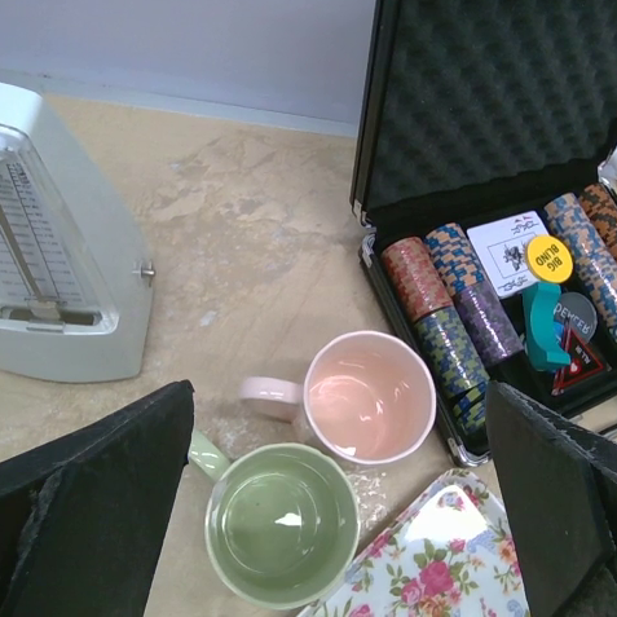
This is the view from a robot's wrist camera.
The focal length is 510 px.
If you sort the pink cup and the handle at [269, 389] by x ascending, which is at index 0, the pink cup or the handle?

the handle

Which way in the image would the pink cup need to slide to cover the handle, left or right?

left

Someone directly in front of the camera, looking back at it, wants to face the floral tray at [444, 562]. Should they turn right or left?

left

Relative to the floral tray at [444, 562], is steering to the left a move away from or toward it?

away from

